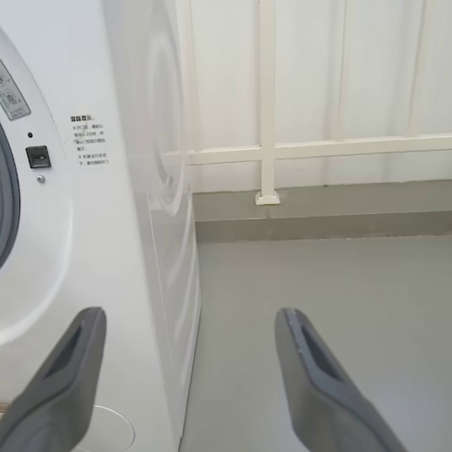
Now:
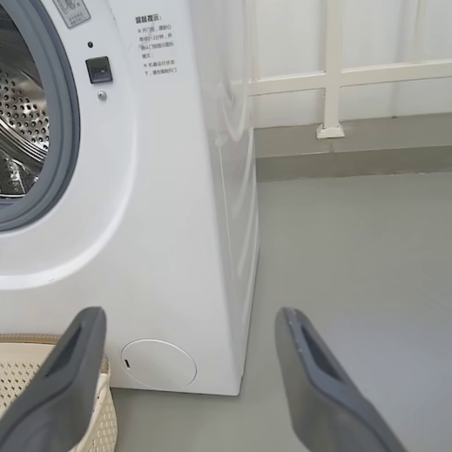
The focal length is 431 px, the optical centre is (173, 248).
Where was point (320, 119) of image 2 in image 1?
[258, 187]
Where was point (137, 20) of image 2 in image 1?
[72, 119]
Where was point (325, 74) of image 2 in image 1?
[260, 148]
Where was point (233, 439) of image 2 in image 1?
out of view
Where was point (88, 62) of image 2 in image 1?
[28, 149]
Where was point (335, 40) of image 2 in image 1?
[269, 117]
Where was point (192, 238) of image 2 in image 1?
[126, 307]
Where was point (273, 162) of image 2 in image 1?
[213, 226]
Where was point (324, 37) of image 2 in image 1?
[259, 114]
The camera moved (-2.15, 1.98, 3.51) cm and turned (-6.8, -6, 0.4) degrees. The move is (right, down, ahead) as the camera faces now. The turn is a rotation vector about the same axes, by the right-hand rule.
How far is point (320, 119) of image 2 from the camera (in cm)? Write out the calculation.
In image 1: (258, 187)
Lens distortion: small
Without the rotation = (258, 187) rotated by (6.8, 6, -0.4) degrees = (308, 130)
Parallax in x = 308 - 320 = -12 px
Pixels from centre = 308 - 173 = 135 px
Depth = (focal length · move right - pixels from centre · move ahead) / parallax = (431 · (-2.15) - 135 · 3.51) / (-12) = (-926.65 - 473.85) / (-12) = -1400.5 / (-12) = 116.7 cm
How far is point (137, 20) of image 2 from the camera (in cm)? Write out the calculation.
In image 1: (72, 119)
Lens distortion: small
Without the rotation = (72, 119) rotated by (6.8, 6, -0.4) degrees = (114, 65)
Parallax in y = 65 - 20 = 45 px
Pixels from centre = 65 - 248 = -183 px
Depth = (focal length · move down - pixels from centre · move ahead) / parallax = (431 · 1.98 - (-183) · 3.51) / 45 = (853.38 - (-642.33)) / 45 = 1495.71 / 45 = 33.2 cm
